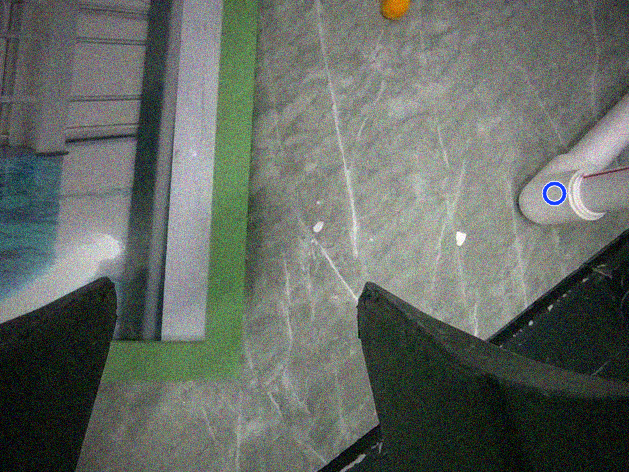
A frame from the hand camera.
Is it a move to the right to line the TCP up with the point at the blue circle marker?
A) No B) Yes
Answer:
B
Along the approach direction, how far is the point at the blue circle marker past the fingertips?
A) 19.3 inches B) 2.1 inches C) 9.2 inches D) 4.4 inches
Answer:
D
